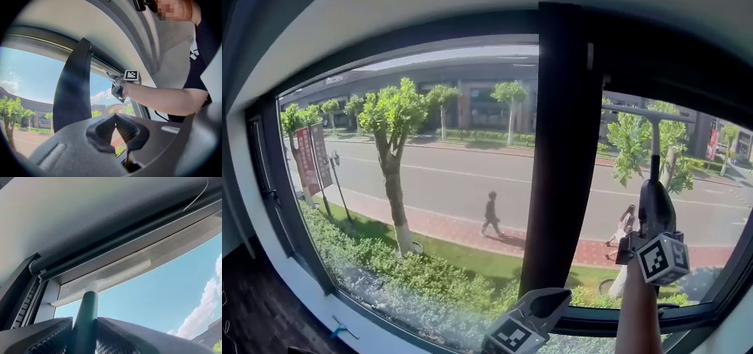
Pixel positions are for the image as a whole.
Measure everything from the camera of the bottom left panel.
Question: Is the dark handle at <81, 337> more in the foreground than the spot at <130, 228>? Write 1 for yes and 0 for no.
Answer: 1

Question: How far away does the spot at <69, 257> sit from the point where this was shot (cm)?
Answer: Approximately 25 cm.

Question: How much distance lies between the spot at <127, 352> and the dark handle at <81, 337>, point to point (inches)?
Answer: Approximately 2 in.

